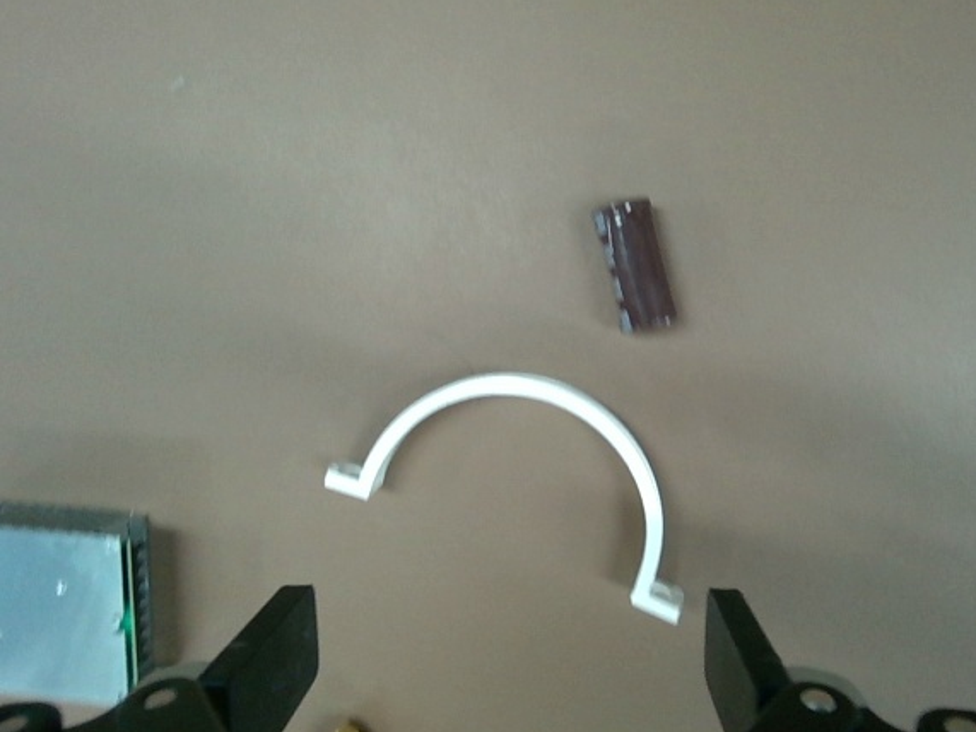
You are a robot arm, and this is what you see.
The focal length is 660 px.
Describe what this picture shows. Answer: A white curved plastic piece, a small dark brown cylinder and part of a grey metal box lie on a tan surface in front of two black gripper jaws.
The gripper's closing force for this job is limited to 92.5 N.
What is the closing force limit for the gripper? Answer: The closing force limit is 92.5 N.
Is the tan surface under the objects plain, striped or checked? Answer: Plain
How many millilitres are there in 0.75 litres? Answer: There are 750 millilitres in 0.75 litres.
The grey metal box at column 69, row 599, relative to the gripper: left side or right side? Answer: left
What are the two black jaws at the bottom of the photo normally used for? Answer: They are used for gripping and picking up objects.
